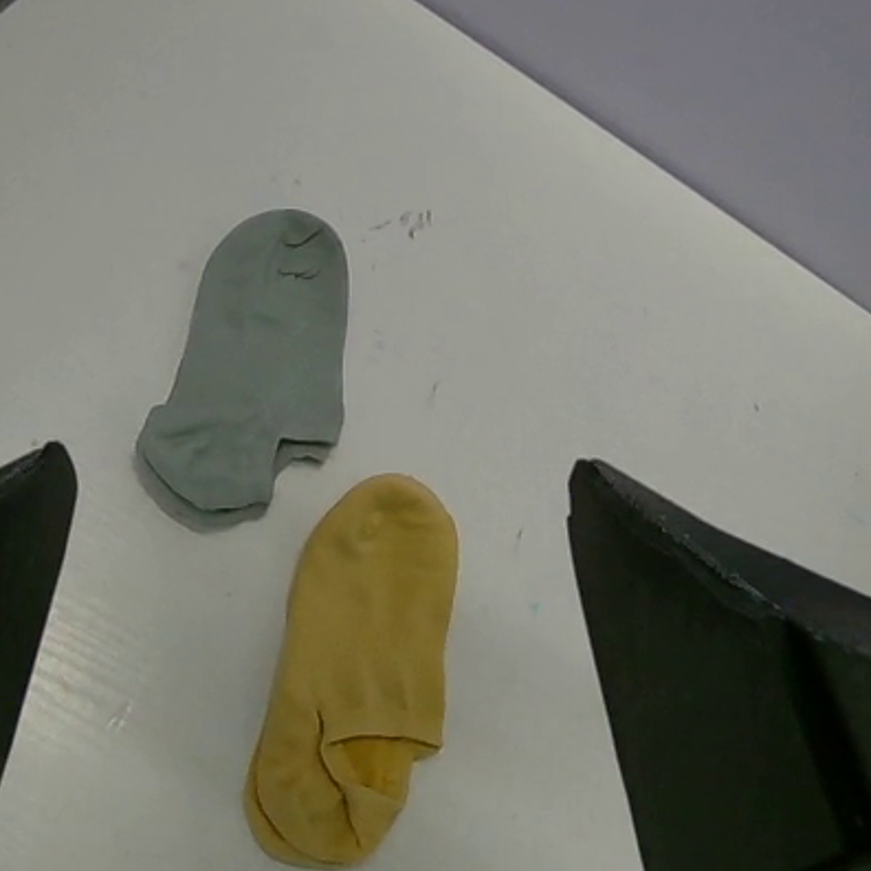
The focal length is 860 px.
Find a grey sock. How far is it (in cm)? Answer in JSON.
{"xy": [256, 394], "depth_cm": 39.8}
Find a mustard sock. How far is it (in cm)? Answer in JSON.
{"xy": [359, 687], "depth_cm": 35.6}
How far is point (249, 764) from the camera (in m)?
0.341
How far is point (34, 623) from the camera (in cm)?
13.2
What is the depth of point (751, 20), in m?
0.506
